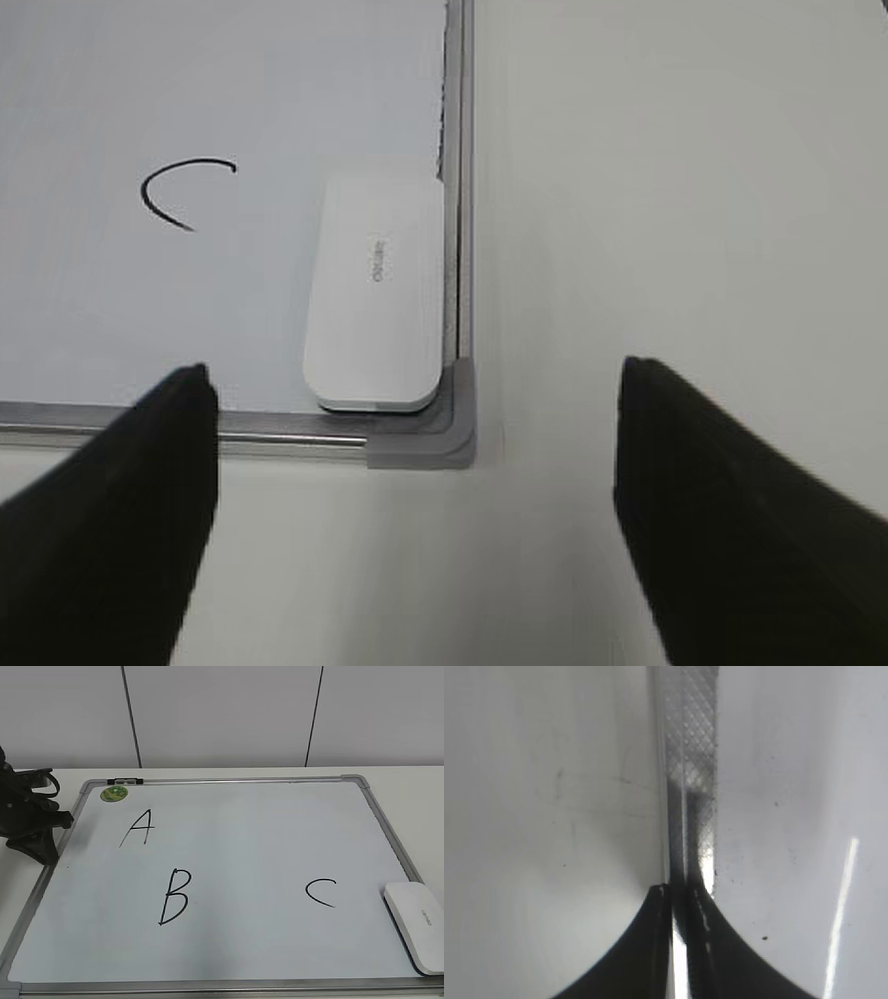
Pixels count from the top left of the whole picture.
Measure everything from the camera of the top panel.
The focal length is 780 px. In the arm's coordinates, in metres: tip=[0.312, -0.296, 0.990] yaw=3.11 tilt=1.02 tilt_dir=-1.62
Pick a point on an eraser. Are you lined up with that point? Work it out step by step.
Eraser: at (374, 295)
Going straight down, the gripper lands at: (395, 637)
Offset right in the picture: about -0.010 m
Offset up in the picture: about 0.150 m
Picture right, in the arm's axes = (cos(yaw), sin(yaw)) = (cos(3.11), sin(3.11)) = (-1.000, 0.032)
Picture up, in the arm's axes = (-sin(yaw), cos(yaw)) = (-0.032, -1.000)
Move = offset right * picture right + offset up * picture up = -0.010 * (-1.000, 0.032) + 0.150 * (-0.032, -1.000) = (0.005, -0.150) m
Target = tip + move = (0.312, -0.296) + (0.005, -0.150) = (0.317, -0.446) m
Length of the move = sqrt(0.005^2 + (-0.150)^2) = 0.150 m
Lined up (within 0.02 m)? 0.150 >= 0.02, so no
